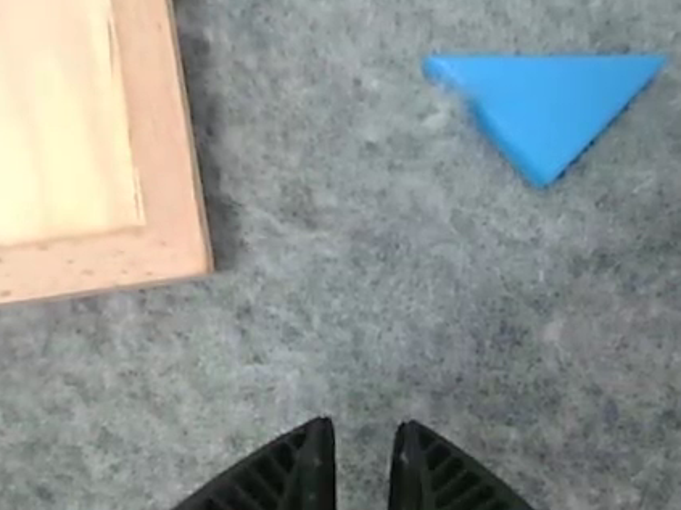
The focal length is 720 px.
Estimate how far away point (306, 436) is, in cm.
12.1
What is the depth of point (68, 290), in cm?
13.1
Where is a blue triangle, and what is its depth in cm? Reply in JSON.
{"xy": [540, 106], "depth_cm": 14.4}
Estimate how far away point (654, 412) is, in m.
0.154
